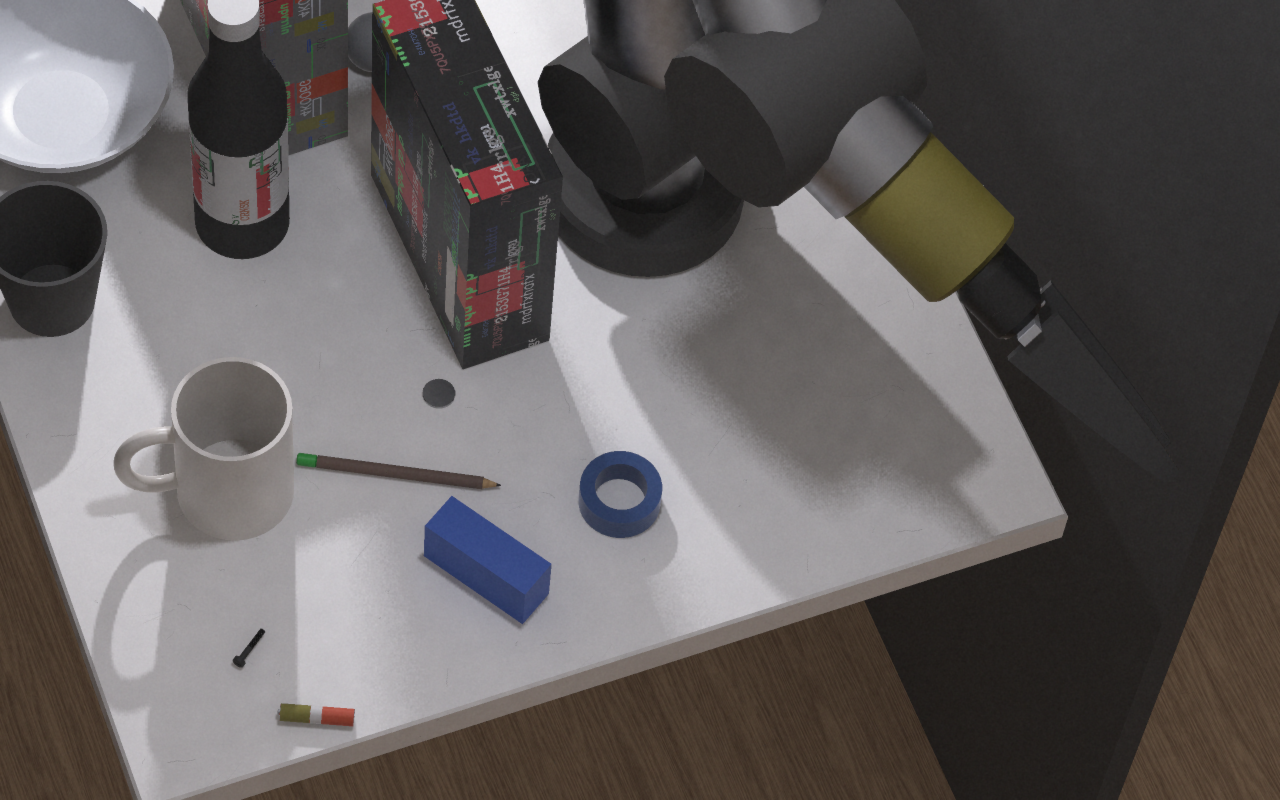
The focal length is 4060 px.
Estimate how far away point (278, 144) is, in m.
2.472
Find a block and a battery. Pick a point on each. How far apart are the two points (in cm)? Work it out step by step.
Block: pixel (487, 559), depth ≈ 241.7 cm
Battery: pixel (316, 714), depth ≈ 239.0 cm
Offset across the image ≈ 13.4 cm
Depth offset = 241.7 − 239.0 = 2.7 cm
Total distance = √(offset across the image² + depth offset²) = √(13.4² + 2.7²) = 13.7 cm
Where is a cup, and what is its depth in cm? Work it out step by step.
Pixel: (50, 256)
Edges: (53, 181), (53, 336)
Span in the image = 336 − 181 = 155 px
Physical span ≈ 9.7 cm
Distance from the camera = focal length × physical span ÷ span in the image = 4060 × 9.7 ÷ 155 = 254.1 cm
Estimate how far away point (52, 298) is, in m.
2.467
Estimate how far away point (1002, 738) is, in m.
3.089
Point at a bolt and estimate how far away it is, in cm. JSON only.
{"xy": [248, 649], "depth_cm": 241.3}
